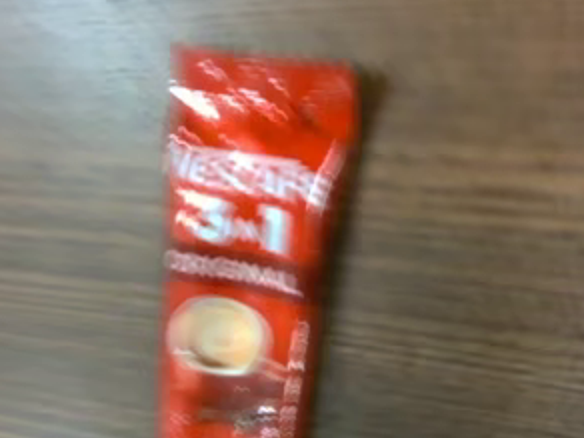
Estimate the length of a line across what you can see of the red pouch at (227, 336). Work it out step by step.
Actual size ≈ 3.0 cm
Edges: (163, 331), (312, 344)
Apparent size = sqrt((312 - 163)^2 + (344 - 331)^2) = 150 px
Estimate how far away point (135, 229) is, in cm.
13.9
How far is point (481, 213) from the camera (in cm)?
11.5
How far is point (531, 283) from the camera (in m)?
0.115
